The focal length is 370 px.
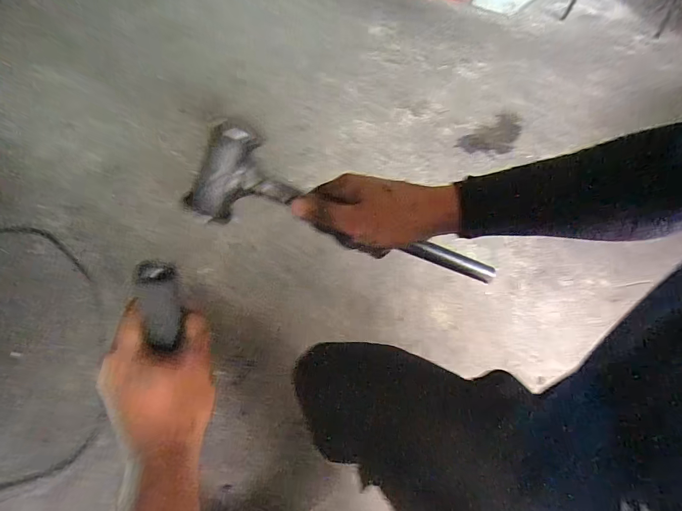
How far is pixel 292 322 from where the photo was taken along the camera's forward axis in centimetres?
93.2

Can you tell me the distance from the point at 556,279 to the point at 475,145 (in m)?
0.674

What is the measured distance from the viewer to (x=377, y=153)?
4.547 feet

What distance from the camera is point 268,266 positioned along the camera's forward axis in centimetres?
105.4

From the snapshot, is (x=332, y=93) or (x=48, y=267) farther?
(x=332, y=93)

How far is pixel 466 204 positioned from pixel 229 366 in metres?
0.703

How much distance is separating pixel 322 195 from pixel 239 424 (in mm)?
641

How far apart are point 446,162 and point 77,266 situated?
1.243 m

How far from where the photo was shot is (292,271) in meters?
1.032

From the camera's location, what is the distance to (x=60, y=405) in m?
0.845

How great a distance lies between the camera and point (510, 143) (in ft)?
4.899

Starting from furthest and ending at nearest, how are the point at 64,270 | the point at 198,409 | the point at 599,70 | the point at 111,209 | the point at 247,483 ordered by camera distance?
the point at 599,70, the point at 111,209, the point at 64,270, the point at 247,483, the point at 198,409

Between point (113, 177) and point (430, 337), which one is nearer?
point (430, 337)

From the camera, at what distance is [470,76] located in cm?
168.9

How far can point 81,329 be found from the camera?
0.940m

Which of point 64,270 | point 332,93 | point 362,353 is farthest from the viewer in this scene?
point 332,93

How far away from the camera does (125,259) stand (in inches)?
41.61

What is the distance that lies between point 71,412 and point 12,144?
0.911 meters

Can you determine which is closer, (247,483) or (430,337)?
(247,483)

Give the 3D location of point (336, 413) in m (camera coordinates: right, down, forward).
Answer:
(-0.007, 0.255, 0.592)

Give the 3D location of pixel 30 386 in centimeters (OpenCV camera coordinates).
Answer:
(-72.6, 30.6, 86.1)

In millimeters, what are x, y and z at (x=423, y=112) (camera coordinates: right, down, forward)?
(348, -606, 1563)

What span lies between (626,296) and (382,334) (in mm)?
687
